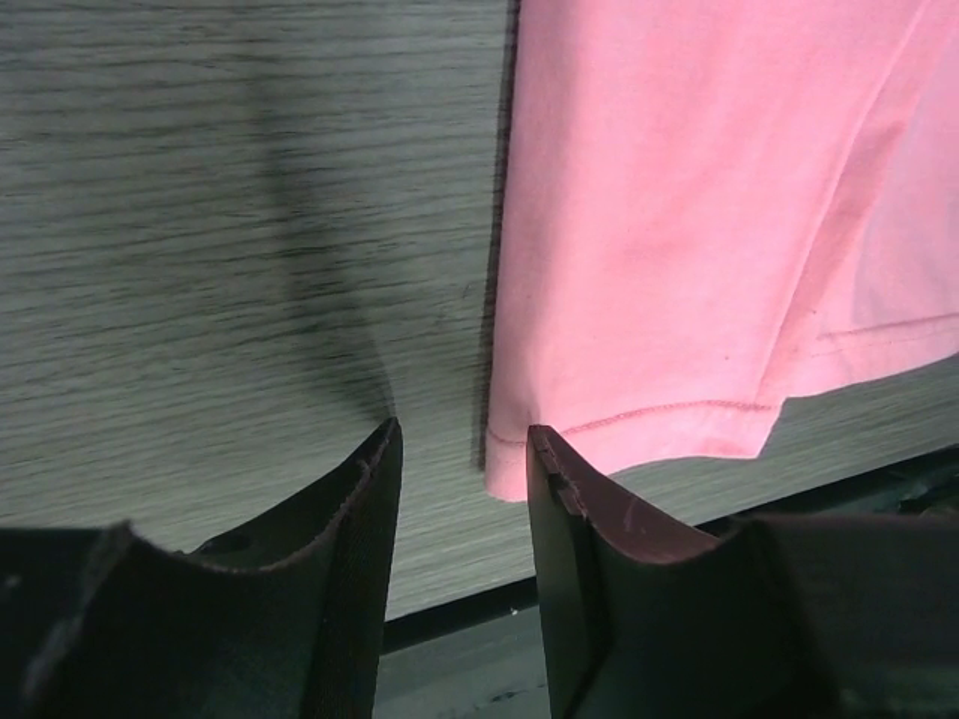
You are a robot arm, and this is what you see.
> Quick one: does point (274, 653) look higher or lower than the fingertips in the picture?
Point (274, 653) is lower in the picture.
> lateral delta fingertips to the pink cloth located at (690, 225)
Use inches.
Looks like 2.2 inches to the right.
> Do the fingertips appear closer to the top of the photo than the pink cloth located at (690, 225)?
No.
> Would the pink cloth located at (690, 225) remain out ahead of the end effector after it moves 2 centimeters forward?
yes
